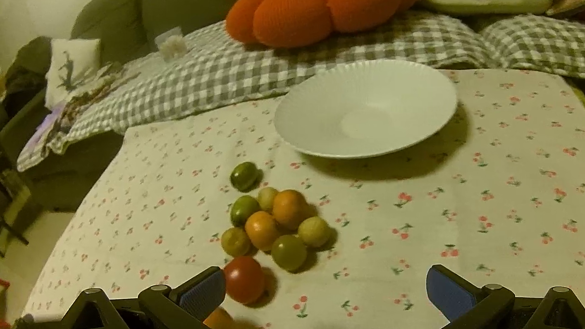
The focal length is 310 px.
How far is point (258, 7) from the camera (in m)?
0.425
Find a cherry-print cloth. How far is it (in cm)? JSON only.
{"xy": [513, 219], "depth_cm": 22.9}
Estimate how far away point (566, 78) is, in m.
0.351
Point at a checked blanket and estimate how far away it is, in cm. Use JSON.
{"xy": [244, 70], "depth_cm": 48.2}
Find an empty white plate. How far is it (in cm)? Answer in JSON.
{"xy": [366, 115], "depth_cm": 37.4}
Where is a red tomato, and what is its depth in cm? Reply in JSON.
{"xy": [244, 280], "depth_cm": 23.0}
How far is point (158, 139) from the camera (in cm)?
50.0
